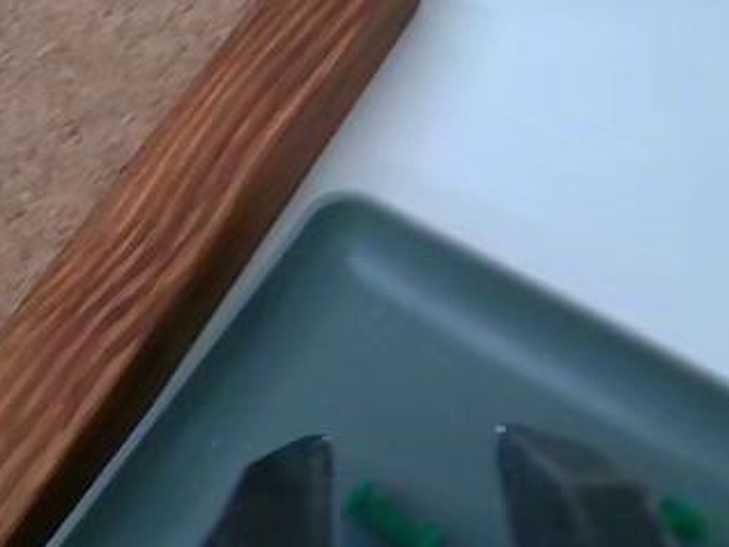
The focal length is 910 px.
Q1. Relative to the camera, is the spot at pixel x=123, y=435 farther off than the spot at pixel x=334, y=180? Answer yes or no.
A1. No

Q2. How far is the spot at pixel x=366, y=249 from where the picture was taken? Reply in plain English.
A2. The scene depth at the spot at pixel x=366, y=249 is 14.0cm.

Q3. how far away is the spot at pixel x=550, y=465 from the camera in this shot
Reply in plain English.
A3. Along the camera's viewing axis, the spot at pixel x=550, y=465 is 8.2cm out.

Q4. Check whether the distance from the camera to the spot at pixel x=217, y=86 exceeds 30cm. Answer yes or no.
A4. No

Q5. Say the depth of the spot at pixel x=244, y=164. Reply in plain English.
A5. The camera's distance to the spot at pixel x=244, y=164 comes out to 13.8cm.

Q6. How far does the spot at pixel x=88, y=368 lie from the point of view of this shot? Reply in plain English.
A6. The spot at pixel x=88, y=368 appears at a camera distance of 12.0cm.

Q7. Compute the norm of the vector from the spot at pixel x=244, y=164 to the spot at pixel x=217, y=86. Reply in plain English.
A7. The Euclidean distance from the spot at pixel x=244, y=164 to the spot at pixel x=217, y=86 measures 1.6cm.

